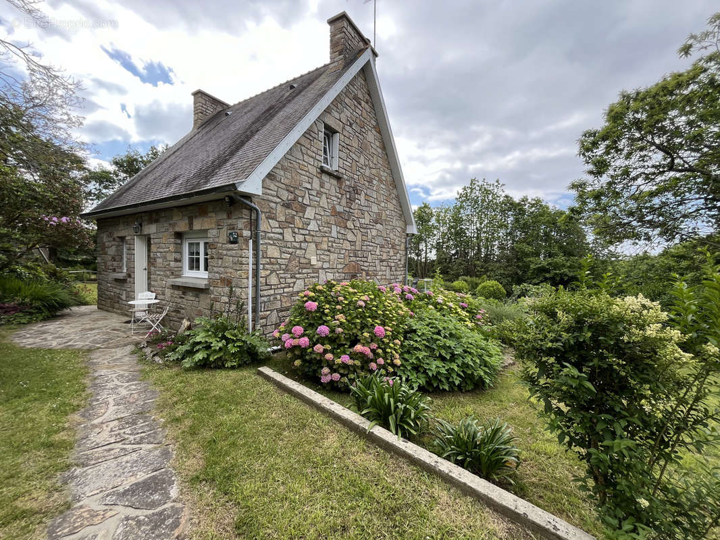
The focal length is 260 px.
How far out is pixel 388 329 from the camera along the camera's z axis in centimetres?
404

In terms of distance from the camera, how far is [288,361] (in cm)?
462

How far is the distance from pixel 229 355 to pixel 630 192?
1491cm

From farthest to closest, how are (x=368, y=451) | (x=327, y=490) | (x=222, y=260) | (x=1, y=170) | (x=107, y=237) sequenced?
(x=107, y=237) > (x=1, y=170) > (x=222, y=260) > (x=368, y=451) > (x=327, y=490)

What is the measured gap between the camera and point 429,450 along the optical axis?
2635mm

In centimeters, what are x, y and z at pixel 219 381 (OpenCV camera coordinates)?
(-210, 165, 388)

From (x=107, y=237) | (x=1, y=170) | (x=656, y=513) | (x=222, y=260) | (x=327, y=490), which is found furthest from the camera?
(x=107, y=237)

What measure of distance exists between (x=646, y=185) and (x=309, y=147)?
12833mm

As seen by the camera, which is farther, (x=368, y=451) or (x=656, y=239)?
(x=656, y=239)

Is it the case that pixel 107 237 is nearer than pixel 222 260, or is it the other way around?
pixel 222 260

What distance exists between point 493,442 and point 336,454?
4.76 feet

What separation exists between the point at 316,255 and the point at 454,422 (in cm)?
440

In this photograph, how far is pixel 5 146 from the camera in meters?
5.86

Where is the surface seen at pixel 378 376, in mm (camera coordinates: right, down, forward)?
(248, 1427, 3477)

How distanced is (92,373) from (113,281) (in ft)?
18.5

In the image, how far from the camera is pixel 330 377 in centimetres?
366

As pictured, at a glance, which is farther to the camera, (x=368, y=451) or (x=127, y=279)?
(x=127, y=279)

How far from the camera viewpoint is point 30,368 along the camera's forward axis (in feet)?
13.4

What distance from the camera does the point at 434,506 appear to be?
1.89 metres

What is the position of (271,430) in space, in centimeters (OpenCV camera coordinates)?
(-93, 169, 274)

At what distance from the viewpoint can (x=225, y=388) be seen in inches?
144

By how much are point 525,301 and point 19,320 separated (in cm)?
1134

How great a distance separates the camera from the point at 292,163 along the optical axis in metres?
5.59
